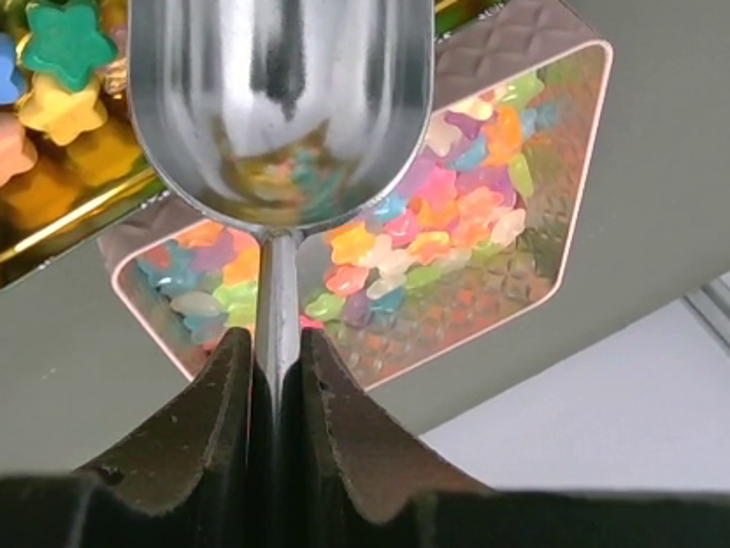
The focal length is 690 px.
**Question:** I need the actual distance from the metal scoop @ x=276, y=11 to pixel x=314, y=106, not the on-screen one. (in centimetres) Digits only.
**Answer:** 1.6

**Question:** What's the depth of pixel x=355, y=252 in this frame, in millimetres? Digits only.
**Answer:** 320

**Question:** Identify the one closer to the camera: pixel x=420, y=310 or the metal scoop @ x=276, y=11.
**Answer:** metal scoop @ x=276, y=11

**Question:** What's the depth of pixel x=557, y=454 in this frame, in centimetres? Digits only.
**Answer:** 63.7

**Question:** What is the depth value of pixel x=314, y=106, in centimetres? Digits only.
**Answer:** 11.3

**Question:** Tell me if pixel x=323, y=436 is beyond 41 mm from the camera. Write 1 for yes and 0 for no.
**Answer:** 1

